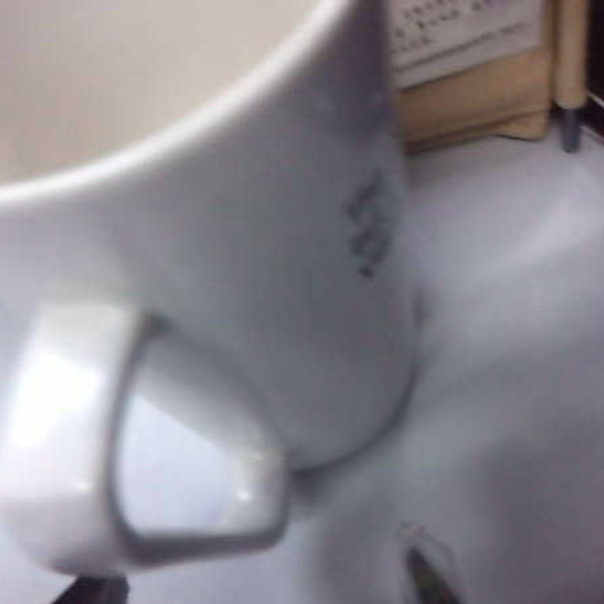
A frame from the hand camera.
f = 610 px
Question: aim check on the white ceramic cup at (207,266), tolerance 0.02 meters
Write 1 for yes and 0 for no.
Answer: 0

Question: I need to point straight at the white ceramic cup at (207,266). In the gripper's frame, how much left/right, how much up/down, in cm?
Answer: Move 0.6 centimeters left and 4.6 centimeters up.

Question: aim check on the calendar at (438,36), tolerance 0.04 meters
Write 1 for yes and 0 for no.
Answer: 0

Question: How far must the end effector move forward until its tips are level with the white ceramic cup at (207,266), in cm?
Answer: Still 0.8 centimeters.

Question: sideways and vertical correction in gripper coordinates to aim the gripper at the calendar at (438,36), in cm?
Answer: Go 4.1 centimeters right and 5.8 centimeters up.

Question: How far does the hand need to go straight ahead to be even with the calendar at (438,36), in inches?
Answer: Approximately 5.4 inches.

